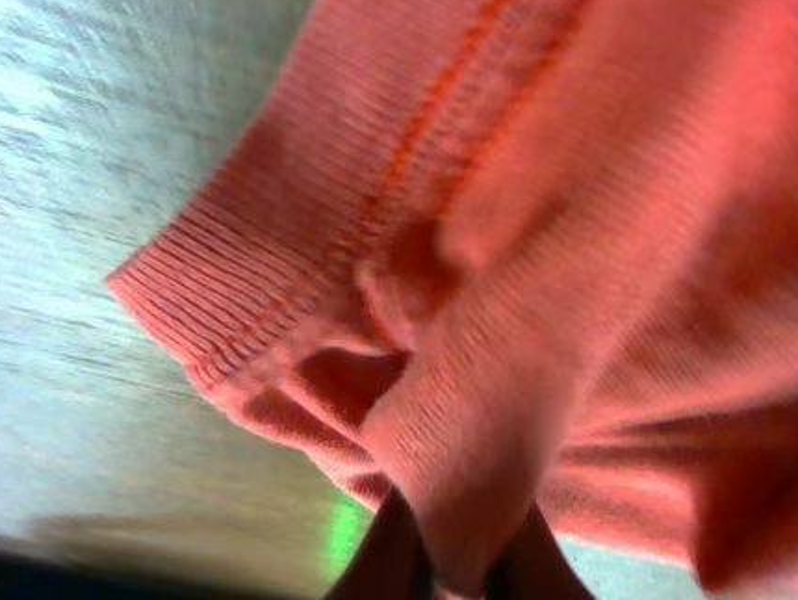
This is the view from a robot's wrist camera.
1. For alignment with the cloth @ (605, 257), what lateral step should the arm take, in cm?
right: 1.8 centimeters
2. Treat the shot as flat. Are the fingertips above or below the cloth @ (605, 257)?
below
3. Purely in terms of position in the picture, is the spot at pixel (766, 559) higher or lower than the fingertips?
lower
